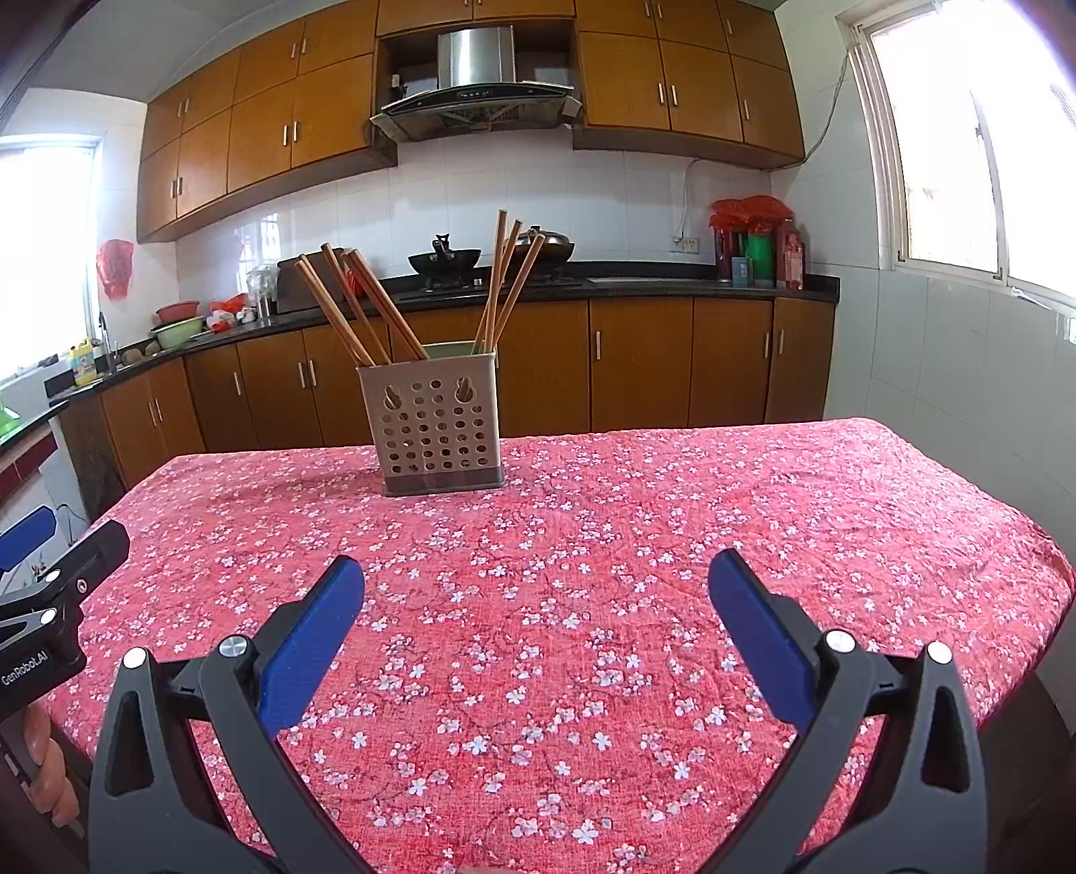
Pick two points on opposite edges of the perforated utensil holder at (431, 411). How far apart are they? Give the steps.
Physical size ≈ 12.8 cm
Edge pixels: (370, 424), (497, 413)
Size in the image = √((497 − 370)² + (424 − 413)²) = 127 px
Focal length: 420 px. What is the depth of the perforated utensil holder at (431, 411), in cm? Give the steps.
Depth = focal length × physical size / size in the image = 420 × 12.8 / 127 = 42.3 cm
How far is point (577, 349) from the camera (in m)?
1.544
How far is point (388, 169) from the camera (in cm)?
171.4
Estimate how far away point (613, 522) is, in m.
0.365
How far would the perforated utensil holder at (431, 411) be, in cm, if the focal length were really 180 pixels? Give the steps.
Depth = focal length × physical size / size in the image = 180 × 12.8 / 127 = 18.1 cm
